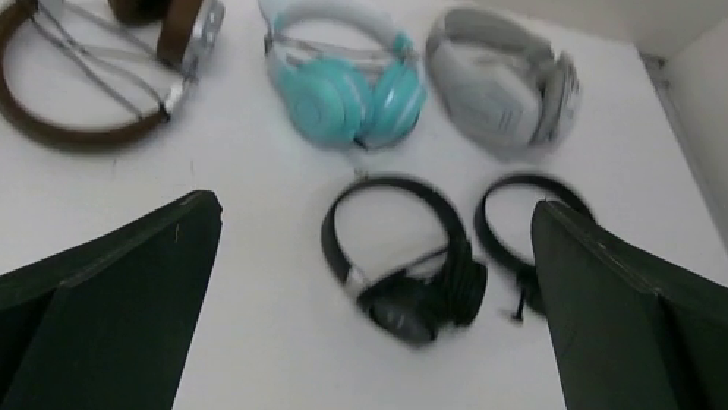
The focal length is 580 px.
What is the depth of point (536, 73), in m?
0.698
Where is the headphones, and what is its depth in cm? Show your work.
Location: (342, 101)
Edges: (268, 68), (421, 77)
Size in pixels = sqrt((421 - 268)^2 + (77 - 68)^2) = 153 px
Actual size ≈ 15.7 cm
Depth = focal length * actual size / size in pixels = 580 * 15.7 / 153 = 59.5 cm
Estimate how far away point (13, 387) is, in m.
0.072
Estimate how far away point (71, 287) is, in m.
0.086
